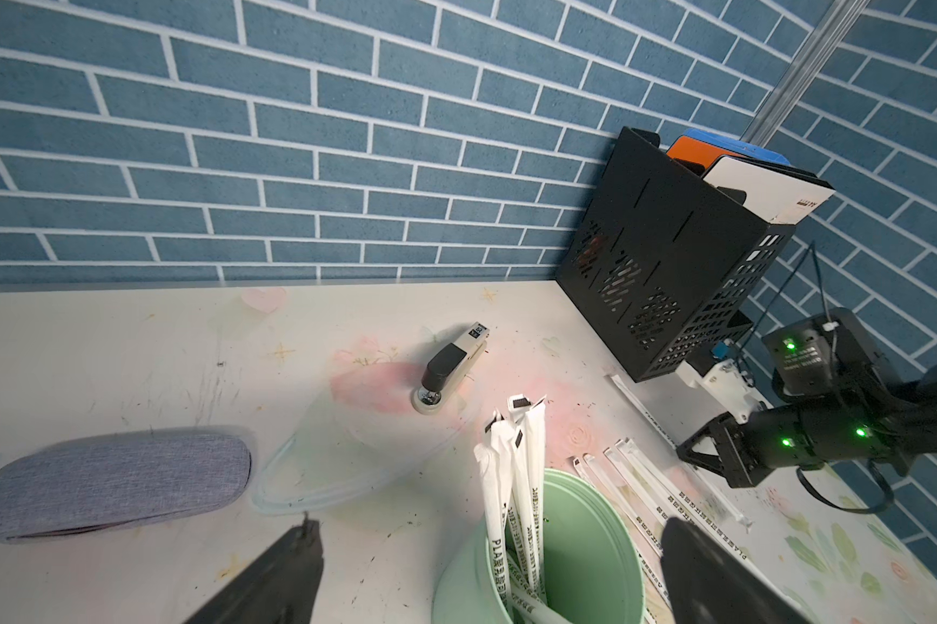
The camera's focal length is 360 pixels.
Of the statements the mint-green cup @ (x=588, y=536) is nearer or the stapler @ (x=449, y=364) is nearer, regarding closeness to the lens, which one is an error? the stapler is nearer
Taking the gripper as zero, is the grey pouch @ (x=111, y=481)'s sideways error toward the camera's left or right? left
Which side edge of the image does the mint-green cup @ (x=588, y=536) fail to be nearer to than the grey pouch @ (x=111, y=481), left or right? left
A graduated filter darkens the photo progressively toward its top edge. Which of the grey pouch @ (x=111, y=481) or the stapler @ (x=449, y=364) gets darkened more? the stapler
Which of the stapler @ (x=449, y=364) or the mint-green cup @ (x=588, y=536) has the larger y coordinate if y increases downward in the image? the mint-green cup
